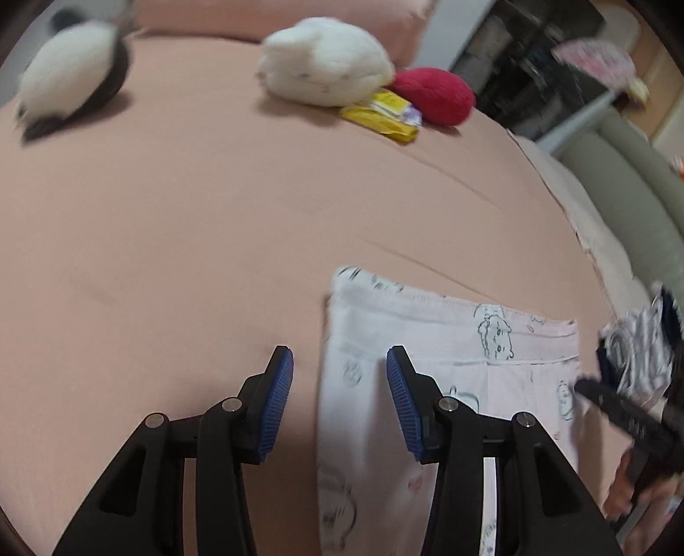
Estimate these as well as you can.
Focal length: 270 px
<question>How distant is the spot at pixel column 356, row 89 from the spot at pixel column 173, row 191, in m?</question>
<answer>I get 0.25 metres.</answer>
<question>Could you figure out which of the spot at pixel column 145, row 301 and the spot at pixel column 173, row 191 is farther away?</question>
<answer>That would be the spot at pixel column 173, row 191.</answer>
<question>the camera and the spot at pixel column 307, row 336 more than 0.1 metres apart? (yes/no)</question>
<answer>Yes</answer>
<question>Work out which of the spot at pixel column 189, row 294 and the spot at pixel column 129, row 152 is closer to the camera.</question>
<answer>The spot at pixel column 189, row 294 is nearer the lens.</answer>
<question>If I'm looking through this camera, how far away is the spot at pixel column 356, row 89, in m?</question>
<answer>I'd say 0.27 metres.</answer>
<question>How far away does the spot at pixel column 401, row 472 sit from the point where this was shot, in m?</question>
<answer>Estimated at 0.11 metres.</answer>
